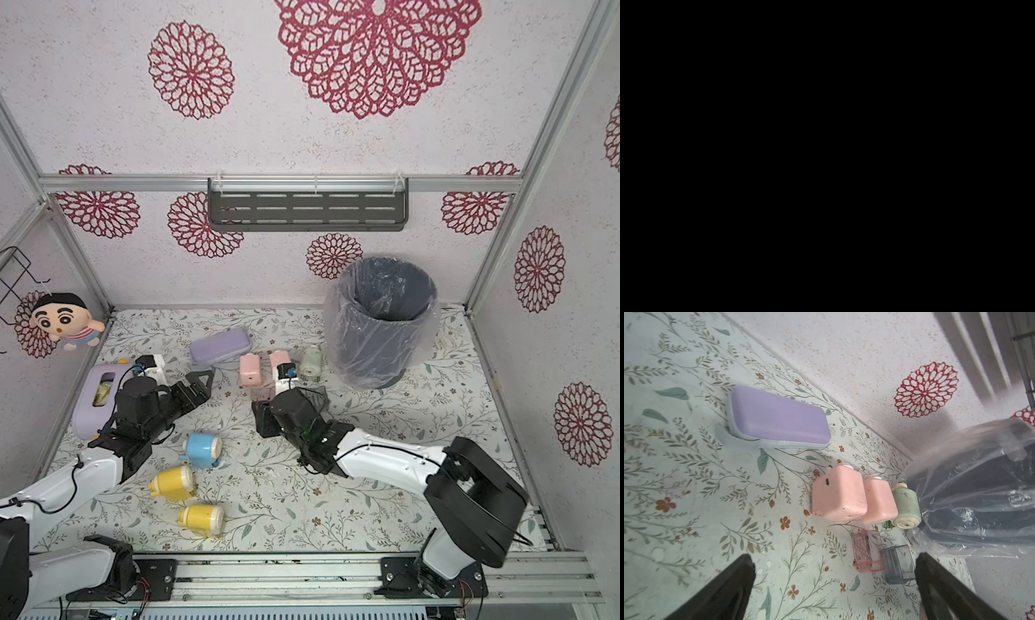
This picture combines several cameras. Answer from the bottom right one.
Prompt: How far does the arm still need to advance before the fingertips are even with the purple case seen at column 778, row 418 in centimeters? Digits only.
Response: 18.4

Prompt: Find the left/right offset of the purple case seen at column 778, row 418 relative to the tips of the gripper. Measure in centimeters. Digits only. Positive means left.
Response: 8.6

